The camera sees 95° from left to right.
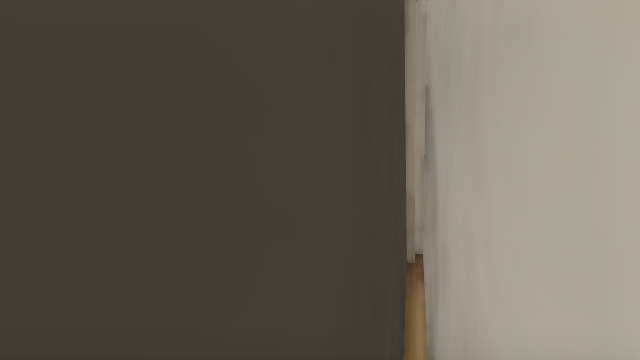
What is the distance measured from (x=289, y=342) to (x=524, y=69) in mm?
178

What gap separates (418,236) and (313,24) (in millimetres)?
1912

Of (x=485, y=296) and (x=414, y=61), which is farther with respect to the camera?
(x=414, y=61)

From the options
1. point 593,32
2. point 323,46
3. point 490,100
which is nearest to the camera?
point 593,32

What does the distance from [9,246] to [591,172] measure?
143mm

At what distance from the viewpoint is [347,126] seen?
200 millimetres

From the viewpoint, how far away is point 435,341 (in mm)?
813

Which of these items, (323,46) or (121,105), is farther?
(323,46)

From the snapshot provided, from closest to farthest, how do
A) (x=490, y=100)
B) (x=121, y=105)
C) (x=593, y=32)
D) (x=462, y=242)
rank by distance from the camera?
(x=121, y=105), (x=593, y=32), (x=490, y=100), (x=462, y=242)

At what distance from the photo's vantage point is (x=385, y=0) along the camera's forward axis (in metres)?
0.46

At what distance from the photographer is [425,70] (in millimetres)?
1524

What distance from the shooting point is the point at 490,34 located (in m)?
0.23

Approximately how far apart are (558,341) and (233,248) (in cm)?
13.9

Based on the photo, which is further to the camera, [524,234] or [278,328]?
[524,234]

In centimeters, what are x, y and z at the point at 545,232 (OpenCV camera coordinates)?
(10.2, 2.4, 13.4)

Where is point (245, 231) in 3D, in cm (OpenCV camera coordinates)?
(-2.0, 1.4, 7.9)

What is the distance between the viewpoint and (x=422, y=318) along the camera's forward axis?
4.763 feet

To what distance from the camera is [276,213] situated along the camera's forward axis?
0.10m

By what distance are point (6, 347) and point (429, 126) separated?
1221 mm

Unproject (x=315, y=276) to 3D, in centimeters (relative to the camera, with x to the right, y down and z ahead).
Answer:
(-0.2, 4.4, 13.5)

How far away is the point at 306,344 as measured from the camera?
0.12 metres

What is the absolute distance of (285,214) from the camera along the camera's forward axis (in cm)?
10.4

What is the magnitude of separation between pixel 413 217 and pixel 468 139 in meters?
1.49
